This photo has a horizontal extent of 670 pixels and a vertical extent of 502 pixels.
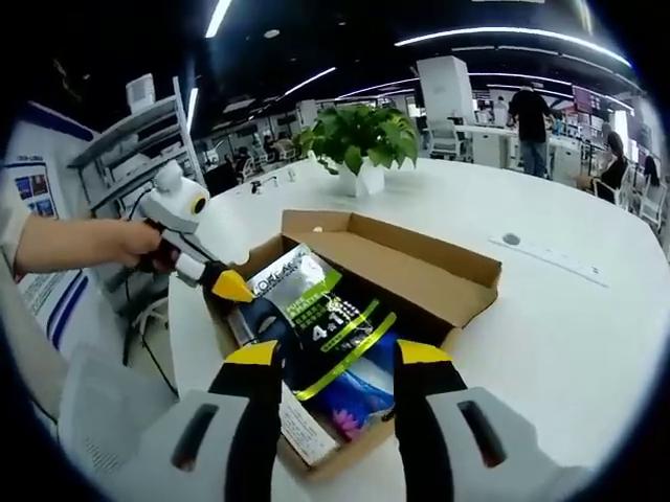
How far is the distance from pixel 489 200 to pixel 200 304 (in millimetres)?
744

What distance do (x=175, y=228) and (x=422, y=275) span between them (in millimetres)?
312

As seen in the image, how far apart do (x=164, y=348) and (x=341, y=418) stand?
75.56 inches

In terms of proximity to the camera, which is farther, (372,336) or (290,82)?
(290,82)

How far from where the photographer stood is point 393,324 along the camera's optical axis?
19.2 cm

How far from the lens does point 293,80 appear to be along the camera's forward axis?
4.40 metres

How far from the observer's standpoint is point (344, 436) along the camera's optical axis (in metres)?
0.14

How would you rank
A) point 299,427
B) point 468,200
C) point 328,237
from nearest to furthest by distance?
point 299,427 < point 328,237 < point 468,200

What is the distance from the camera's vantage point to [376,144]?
0.54 meters

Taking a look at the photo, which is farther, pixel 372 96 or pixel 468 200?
pixel 372 96

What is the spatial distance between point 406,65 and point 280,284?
6512mm

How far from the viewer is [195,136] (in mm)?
4711

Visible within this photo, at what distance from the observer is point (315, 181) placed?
0.97 m

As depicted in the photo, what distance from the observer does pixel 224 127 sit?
5027 millimetres

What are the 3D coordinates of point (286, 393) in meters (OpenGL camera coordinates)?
(-0.041, -0.121, -0.149)

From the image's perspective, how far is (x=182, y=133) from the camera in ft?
5.14

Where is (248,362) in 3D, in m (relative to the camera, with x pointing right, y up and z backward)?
(-0.038, -0.050, -0.081)
